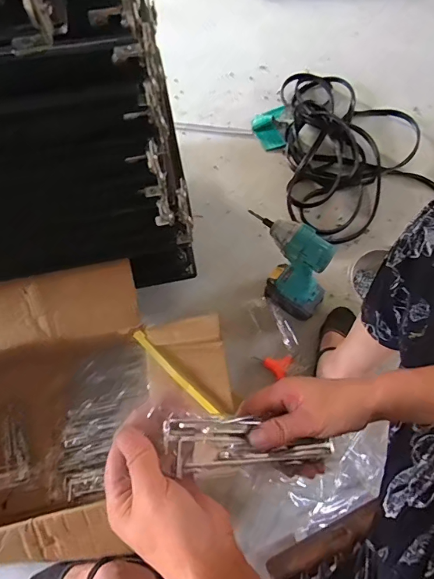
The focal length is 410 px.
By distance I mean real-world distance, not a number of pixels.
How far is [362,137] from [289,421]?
3.351 feet

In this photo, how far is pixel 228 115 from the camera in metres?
1.250

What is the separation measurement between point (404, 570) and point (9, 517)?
694mm

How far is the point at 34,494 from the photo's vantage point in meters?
0.822

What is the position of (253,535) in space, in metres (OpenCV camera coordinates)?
(0.069, 0.442, 0.778)

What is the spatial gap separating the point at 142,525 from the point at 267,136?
43.58 inches

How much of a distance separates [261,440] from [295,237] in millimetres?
437

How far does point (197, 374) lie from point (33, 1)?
60.2 cm

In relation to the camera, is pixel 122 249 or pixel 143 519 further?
pixel 122 249

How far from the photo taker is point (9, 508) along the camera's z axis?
80.4 cm

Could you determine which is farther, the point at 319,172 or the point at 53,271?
the point at 319,172

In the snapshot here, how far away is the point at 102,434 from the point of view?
0.836 meters

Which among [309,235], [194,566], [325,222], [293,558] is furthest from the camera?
[325,222]

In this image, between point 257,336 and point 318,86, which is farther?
point 318,86

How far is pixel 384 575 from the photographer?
0.417 meters

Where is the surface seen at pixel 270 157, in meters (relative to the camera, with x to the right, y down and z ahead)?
(0.158, -0.386, 1.157)

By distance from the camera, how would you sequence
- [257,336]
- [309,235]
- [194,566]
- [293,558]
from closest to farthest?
1. [194,566]
2. [293,558]
3. [309,235]
4. [257,336]

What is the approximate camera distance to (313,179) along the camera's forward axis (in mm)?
1101

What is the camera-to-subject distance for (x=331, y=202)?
1.079 meters

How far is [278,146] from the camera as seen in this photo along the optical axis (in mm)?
1176

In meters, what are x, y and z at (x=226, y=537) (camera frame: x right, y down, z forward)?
(0.009, 0.180, 0.315)

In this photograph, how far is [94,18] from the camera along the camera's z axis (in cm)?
36.2
